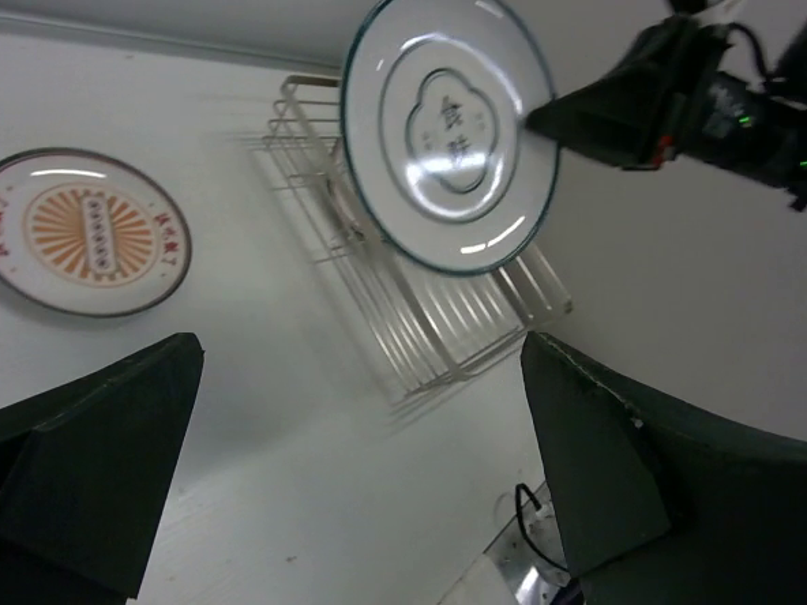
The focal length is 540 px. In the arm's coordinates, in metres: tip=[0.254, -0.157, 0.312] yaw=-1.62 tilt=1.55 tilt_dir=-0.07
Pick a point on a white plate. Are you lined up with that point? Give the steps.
White plate: at (72, 226)
Where the gripper would land if it went straight down: (85, 544)
Gap right in the picture ≈ -0.086 m
Gap up in the picture ≈ 0.235 m
Picture right, in the arm's axes = (cos(yaw), sin(yaw)) = (cos(-1.62), sin(-1.62)) = (-0.049, -0.999)
Picture up, in the arm's axes = (-sin(yaw), cos(yaw)) = (0.999, -0.049)
Move = gap right × picture right + gap up × picture up = -0.086 × (-0.049, -0.999) + 0.235 × (0.999, -0.049) = (0.239, 0.074) m
Target = tip + move = (0.254, -0.157) + (0.239, 0.074) = (0.493, -0.083) m
Distance to move = √(0.239² + 0.074²) = 0.250 m
Lined up (within 0.02 m)? 0.250 ≥ 0.02, so no
